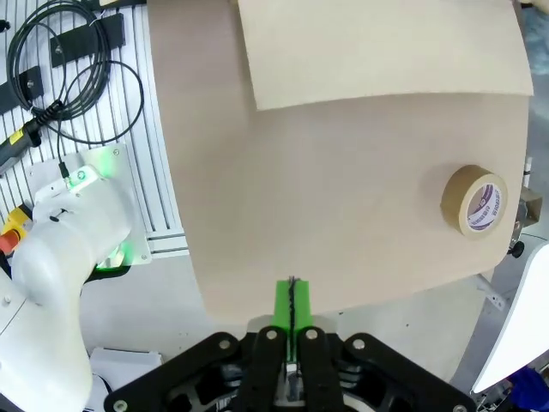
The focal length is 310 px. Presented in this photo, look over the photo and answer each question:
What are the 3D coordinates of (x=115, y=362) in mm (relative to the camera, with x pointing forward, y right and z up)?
(1509, -956, -887)

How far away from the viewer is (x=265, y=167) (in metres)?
0.386

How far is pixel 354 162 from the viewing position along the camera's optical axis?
396mm

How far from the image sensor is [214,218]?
40.5 centimetres

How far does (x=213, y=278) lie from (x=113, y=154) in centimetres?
28.3

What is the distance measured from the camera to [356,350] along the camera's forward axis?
95mm

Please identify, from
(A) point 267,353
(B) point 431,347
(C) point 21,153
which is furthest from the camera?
(B) point 431,347

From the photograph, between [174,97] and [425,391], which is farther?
[174,97]

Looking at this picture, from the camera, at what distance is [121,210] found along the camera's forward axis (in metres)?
0.489

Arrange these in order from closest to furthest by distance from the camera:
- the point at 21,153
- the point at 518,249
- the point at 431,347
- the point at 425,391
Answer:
the point at 425,391, the point at 21,153, the point at 518,249, the point at 431,347

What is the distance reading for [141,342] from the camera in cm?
159.7

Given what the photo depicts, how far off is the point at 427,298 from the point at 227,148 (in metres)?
1.794

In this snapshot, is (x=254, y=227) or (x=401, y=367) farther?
(x=254, y=227)

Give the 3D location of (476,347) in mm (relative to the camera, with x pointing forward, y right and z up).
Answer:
(2043, 1718, -1136)

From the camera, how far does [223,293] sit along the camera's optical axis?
45.4cm

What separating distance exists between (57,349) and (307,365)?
31.2 cm

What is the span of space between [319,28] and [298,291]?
22.3cm

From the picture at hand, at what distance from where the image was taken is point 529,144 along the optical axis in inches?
55.55

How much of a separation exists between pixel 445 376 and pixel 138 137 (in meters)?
2.920

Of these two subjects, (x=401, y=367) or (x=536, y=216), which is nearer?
(x=401, y=367)

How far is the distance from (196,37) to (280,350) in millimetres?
349

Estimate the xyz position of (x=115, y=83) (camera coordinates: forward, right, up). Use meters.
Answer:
(0.444, -0.275, 0.224)

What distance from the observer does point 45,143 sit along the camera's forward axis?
1.501 ft
